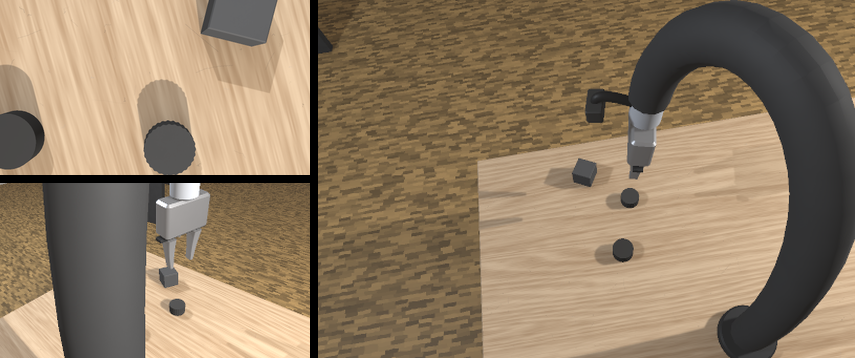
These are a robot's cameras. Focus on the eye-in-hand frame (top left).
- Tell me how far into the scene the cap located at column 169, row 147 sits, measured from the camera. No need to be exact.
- about 263 millimeters
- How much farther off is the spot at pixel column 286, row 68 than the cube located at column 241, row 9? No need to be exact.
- about 40 millimeters
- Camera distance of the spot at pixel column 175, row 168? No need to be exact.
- about 263 millimeters
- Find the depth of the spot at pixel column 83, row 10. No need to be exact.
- about 278 millimeters
